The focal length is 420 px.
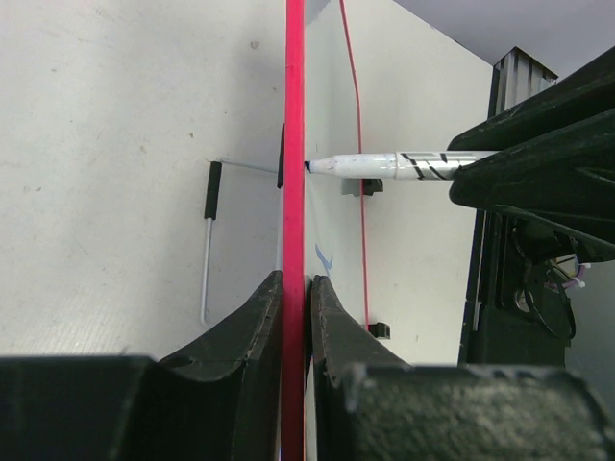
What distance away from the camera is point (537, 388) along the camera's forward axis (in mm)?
32

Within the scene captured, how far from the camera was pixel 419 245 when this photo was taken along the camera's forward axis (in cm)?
45.9

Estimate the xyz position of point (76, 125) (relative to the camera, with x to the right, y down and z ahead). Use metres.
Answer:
(-0.192, -0.088, 0.348)

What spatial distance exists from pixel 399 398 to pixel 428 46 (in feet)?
1.97

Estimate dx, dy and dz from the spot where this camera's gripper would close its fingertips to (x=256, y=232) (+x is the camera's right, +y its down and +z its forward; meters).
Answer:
(-0.044, -0.017, 0.237)

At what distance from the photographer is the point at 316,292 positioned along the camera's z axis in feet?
0.39

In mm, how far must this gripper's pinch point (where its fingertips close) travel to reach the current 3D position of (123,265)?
234

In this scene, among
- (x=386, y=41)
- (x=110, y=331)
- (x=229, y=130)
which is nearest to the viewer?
(x=110, y=331)

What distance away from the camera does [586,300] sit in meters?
0.55

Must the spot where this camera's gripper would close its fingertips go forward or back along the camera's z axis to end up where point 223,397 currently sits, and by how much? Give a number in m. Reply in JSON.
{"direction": "back", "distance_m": 0.102}

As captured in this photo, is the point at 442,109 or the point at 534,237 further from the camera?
the point at 442,109

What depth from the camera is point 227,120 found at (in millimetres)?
405

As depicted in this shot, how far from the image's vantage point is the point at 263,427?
0.08 meters

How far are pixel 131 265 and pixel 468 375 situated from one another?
13.43 inches

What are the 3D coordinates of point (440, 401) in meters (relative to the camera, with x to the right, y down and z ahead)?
(0.010, 0.013, 0.031)

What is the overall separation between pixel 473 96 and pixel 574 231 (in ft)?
1.58

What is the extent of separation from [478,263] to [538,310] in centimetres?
9.9

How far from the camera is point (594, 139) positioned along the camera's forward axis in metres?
0.12

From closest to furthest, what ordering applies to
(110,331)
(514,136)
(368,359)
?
(368,359), (514,136), (110,331)

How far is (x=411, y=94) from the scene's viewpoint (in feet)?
1.69

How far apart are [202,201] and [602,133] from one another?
1.028ft

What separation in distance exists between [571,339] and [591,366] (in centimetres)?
5.5

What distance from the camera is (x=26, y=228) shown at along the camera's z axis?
1.029 ft

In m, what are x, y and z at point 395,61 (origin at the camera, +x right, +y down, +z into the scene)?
(0.110, -0.211, 0.519)

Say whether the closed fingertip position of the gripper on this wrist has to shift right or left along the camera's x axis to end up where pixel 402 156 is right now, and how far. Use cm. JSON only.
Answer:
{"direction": "right", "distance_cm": 3.5}

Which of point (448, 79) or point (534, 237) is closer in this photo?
point (534, 237)

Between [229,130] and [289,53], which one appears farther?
[229,130]
